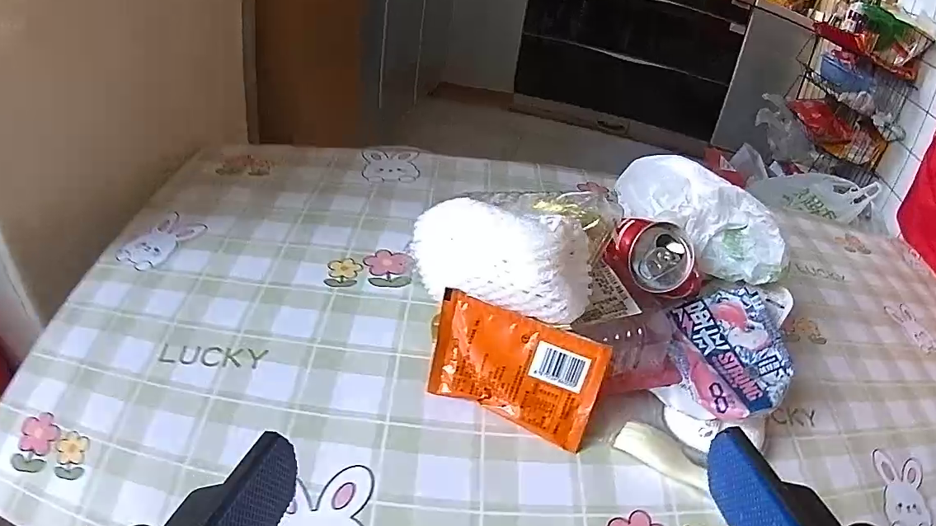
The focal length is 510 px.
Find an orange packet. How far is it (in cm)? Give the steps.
Location: (518, 370)
Opposite edges: (435, 342), (597, 402)
Size in pixels = sqrt((597 - 435)^2 + (402 - 342)^2) = 173 px
Actual size: about 11.8 cm
Depth = focal length * actual size / size in pixels = 510 * 11.8 / 173 = 34.8 cm
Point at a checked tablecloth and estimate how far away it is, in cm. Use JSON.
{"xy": [213, 317], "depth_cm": 37.6}
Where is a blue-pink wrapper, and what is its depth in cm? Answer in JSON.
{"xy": [728, 354], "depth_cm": 35.4}
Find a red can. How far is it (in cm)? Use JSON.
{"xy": [654, 255], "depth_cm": 37.1}
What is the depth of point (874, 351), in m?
0.469
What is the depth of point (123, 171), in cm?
47.7
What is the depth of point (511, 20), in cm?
189.7
